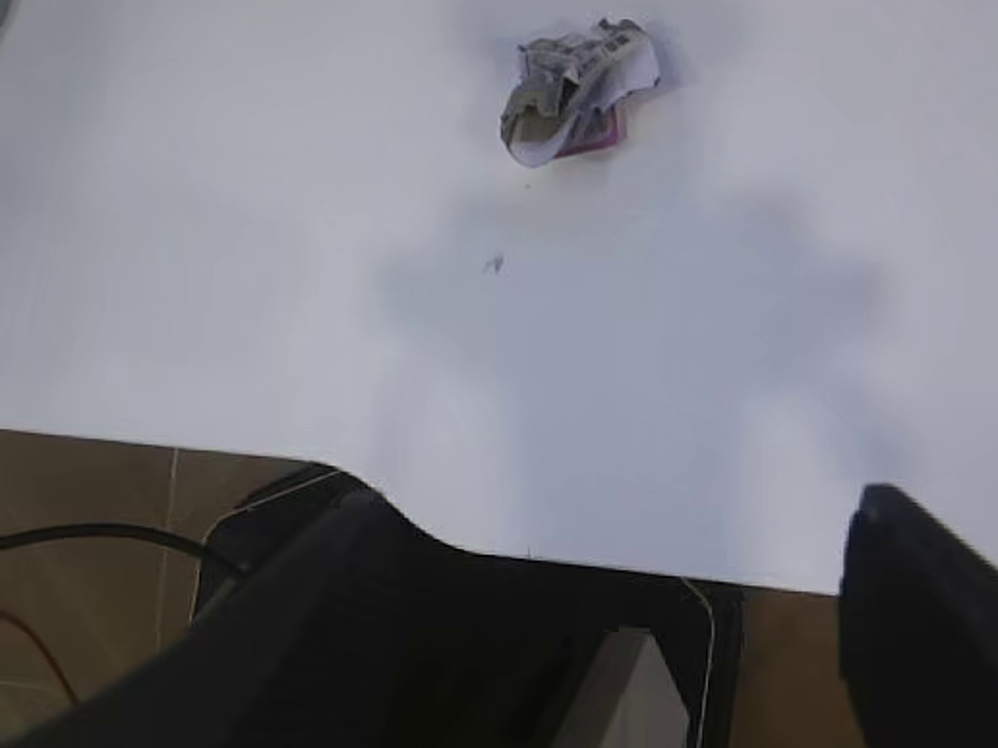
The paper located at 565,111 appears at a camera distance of 29.9 cm.
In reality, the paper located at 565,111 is 5.2 cm wide.
